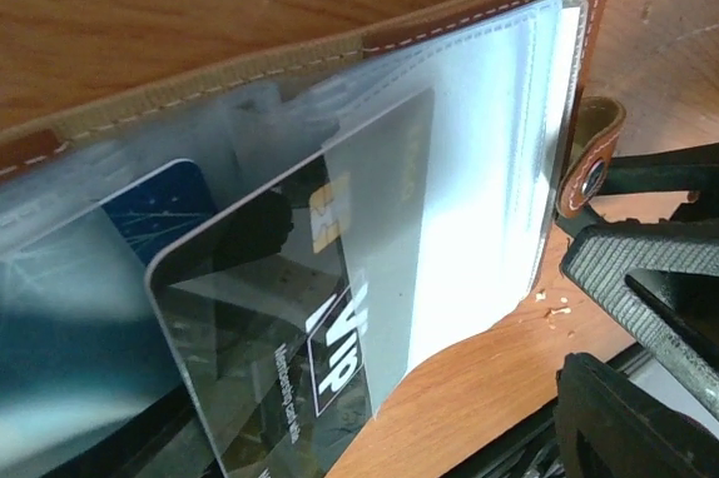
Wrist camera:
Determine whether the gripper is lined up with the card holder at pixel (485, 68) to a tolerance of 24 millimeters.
No

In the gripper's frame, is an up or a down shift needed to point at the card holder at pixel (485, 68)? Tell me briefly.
Move up.

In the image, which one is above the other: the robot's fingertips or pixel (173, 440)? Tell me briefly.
In the image, the robot's fingertips are above pixel (173, 440).

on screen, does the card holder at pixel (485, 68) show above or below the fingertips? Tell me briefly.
The card holder at pixel (485, 68) appears above the fingertips in the picture.

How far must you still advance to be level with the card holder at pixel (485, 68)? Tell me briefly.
Around 22 millimeters to go.

